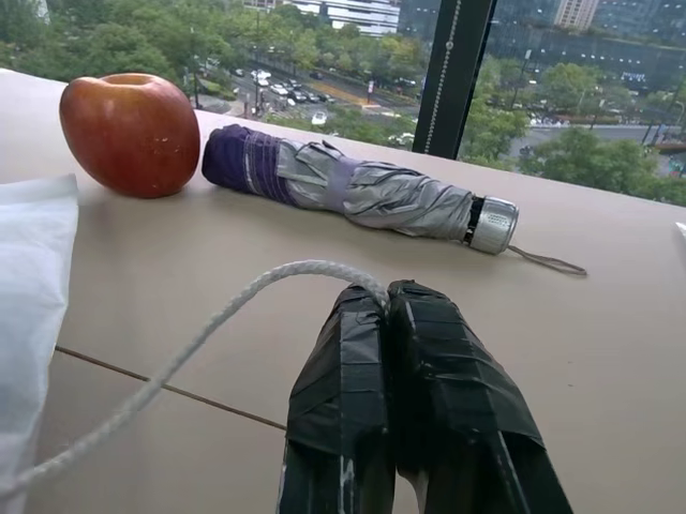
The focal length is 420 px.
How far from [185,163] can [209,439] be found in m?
0.21

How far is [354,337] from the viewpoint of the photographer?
0.07 metres

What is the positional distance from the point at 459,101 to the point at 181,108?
473mm

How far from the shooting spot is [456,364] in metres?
0.06

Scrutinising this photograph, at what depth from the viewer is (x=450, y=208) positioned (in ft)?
0.89

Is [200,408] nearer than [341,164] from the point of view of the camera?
Yes

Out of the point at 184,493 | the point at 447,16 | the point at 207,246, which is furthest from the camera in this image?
the point at 447,16

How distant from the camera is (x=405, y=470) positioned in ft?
0.22

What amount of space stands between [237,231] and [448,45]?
0.51 meters

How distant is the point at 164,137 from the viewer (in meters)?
0.28

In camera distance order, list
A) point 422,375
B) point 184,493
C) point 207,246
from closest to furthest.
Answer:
point 422,375 → point 184,493 → point 207,246

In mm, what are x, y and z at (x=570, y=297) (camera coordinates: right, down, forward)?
(135, 23, 245)

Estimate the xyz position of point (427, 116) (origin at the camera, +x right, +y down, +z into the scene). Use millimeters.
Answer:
(133, -214, 638)

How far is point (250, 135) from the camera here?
0.32 meters

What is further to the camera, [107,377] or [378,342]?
[107,377]

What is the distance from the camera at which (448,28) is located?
2.045 ft

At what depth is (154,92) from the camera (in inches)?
10.84

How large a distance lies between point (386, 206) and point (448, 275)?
0.06 metres

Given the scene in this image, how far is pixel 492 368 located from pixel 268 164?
26.1 cm

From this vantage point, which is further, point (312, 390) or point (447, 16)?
point (447, 16)

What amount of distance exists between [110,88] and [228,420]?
0.23 meters

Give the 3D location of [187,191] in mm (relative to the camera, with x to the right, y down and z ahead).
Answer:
(-118, -52, 327)

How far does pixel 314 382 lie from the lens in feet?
0.21
